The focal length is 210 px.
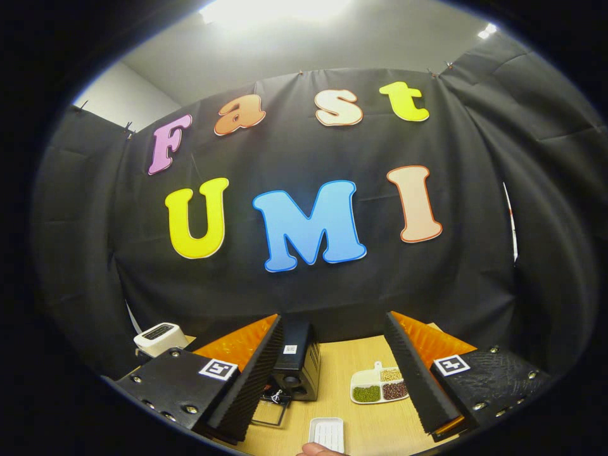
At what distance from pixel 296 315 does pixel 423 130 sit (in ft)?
3.033

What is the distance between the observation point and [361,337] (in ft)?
1.982

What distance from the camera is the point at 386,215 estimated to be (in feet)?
2.015

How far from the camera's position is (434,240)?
0.585m

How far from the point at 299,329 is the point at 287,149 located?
654 millimetres

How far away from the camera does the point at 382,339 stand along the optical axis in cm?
56.4

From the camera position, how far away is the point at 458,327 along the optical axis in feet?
1.699

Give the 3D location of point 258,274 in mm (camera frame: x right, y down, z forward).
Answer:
(-156, 175, 648)

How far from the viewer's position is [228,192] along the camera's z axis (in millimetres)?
665

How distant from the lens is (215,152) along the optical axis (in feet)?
2.222

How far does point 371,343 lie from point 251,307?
443mm

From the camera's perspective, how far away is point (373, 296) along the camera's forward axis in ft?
1.989

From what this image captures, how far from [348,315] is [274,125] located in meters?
0.821

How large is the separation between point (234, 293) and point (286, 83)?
1005 mm

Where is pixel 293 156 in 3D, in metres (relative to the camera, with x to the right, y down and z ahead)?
(-0.041, -0.277, 0.654)

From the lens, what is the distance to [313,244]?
0.634 m

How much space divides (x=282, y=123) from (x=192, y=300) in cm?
83.1

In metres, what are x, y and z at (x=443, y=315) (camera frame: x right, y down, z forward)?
(0.512, 0.375, 0.558)
